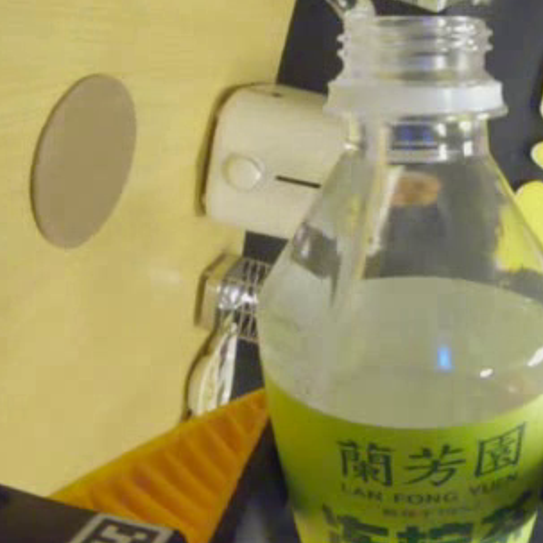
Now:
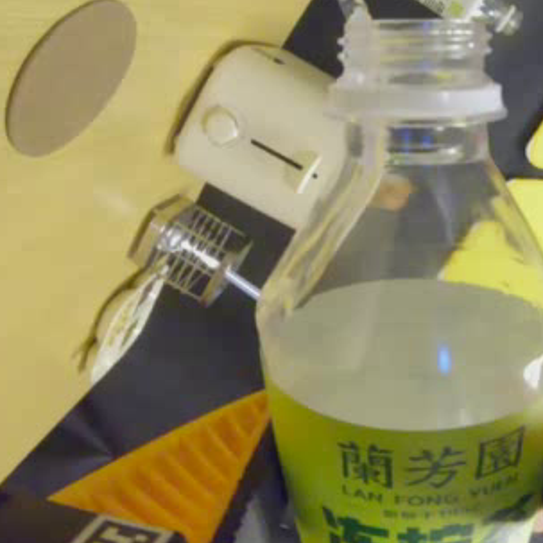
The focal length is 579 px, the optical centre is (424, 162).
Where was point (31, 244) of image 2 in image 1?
[103, 331]
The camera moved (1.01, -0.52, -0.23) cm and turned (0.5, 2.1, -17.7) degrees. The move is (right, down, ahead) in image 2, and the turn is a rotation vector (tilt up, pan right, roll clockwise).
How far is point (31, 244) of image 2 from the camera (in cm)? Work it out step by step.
In image 1: (103, 331)
Lens distortion: too large to triangulate
Depth ≈ 36.5 cm
